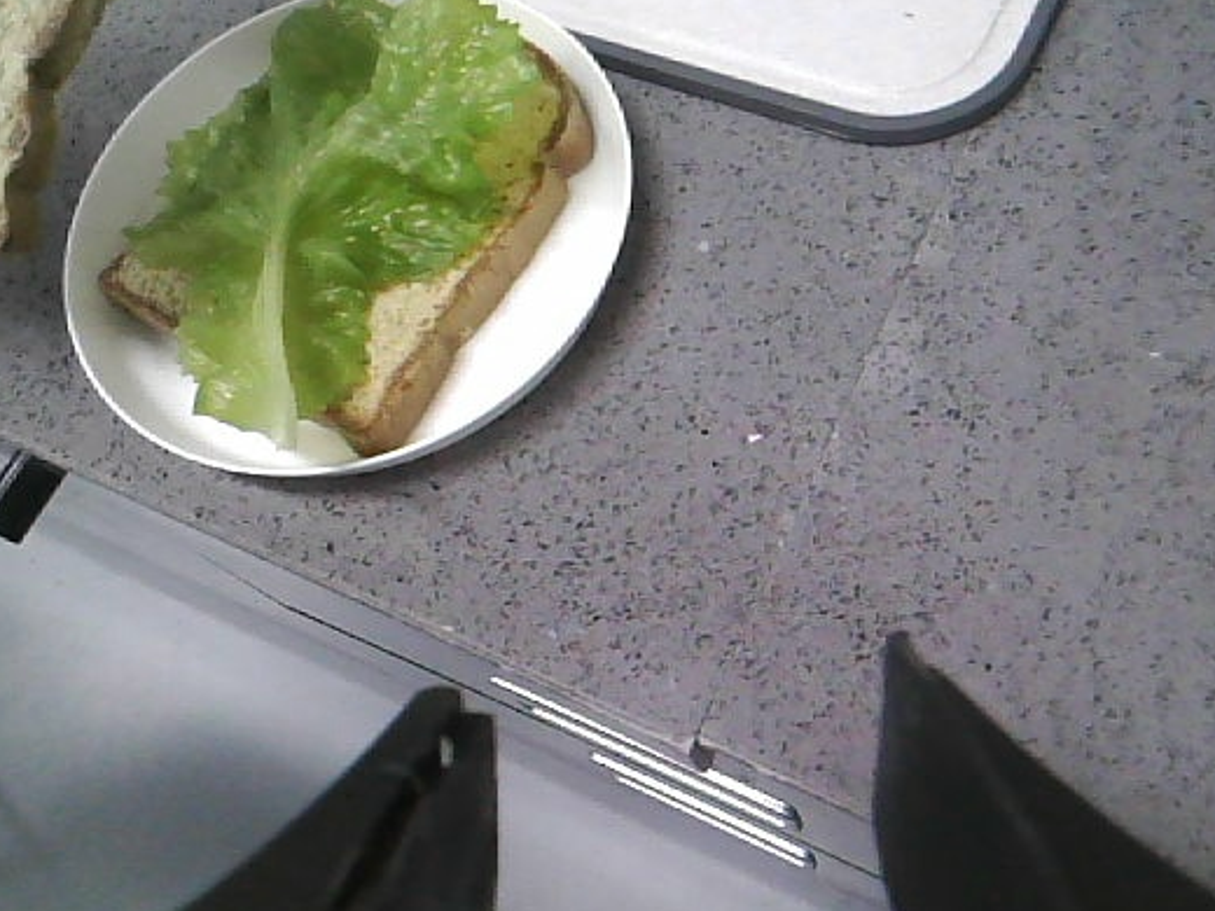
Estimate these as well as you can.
1. depth from camera for the plate at column 536, row 323
A rough figure will do.
351 mm
2. length the lettuce at column 353, row 171 please
A rough figure will do.
142 mm
